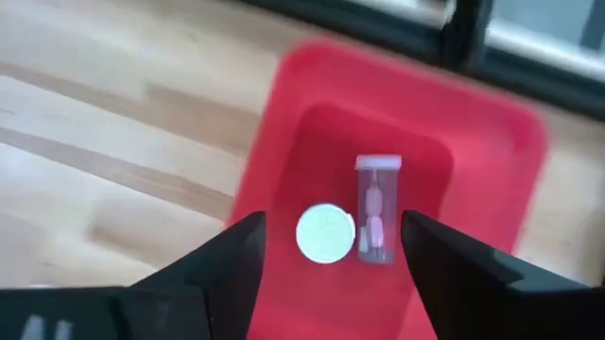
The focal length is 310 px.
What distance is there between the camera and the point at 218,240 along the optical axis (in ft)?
0.261

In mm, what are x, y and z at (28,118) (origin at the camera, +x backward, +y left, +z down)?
(-205, 190, -35)

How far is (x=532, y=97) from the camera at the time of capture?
19.9 centimetres

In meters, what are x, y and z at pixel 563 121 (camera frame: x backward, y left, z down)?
(-0.204, -0.172, -0.033)

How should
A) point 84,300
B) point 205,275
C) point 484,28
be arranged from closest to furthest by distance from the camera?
point 84,300 → point 205,275 → point 484,28

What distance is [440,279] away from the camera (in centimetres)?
7.9

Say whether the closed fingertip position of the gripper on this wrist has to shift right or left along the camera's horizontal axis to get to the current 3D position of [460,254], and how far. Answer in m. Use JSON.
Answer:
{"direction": "right", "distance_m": 0.025}

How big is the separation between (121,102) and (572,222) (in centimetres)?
31.4

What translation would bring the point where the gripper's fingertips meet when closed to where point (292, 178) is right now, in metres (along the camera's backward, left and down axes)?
(-0.095, 0.021, -0.012)

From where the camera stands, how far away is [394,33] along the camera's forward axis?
0.634ft

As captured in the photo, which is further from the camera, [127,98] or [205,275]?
[127,98]

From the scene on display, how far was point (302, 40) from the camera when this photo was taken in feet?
0.680

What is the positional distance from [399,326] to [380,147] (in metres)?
0.119

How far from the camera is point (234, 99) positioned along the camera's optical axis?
0.206 meters

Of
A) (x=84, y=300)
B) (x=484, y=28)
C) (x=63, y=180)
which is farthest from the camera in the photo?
(x=63, y=180)

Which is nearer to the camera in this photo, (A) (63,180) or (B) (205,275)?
(B) (205,275)

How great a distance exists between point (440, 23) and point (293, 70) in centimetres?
9.7

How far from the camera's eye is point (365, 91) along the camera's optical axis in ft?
0.673

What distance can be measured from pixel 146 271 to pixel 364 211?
5.84 inches

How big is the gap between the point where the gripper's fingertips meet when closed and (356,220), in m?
0.097

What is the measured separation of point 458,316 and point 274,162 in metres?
0.150

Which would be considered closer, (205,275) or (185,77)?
(205,275)

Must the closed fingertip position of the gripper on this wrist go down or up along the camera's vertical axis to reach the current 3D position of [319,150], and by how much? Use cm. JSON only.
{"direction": "up", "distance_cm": 3.1}

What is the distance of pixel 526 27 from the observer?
7.69 inches

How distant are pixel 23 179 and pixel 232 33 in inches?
6.77

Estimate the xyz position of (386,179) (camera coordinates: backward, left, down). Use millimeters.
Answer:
(-188, -47, 6)

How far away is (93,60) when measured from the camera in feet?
0.678
